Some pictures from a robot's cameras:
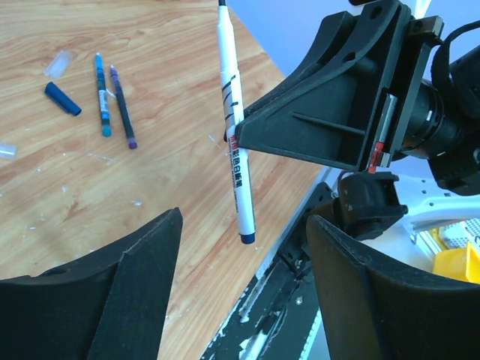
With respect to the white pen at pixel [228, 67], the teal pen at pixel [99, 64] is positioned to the left in the frame.
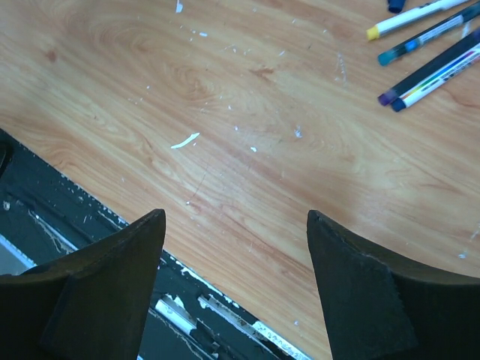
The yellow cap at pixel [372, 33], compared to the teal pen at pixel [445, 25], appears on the left side in the image.
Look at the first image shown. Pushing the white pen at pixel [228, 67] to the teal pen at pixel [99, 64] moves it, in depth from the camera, farther
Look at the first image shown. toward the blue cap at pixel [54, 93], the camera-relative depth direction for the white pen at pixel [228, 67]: farther
